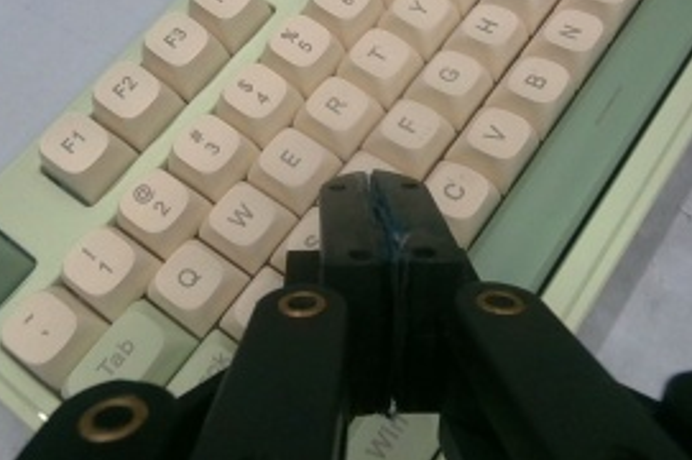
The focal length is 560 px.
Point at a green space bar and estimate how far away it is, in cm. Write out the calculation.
Pixel: (616, 108)
Endpoints: (577, 97), (637, 136)
Size in pixels = √((637 - 577)² + (136 - 97)²) = 72 px
Physical size ≈ 1.7 cm
Distance from the camera = focal length · physical size / size in pixels = 560 · 1.7 / 72 = 13.2 cm
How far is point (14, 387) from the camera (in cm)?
12.5
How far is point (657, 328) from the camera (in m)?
0.141
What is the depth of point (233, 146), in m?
0.136
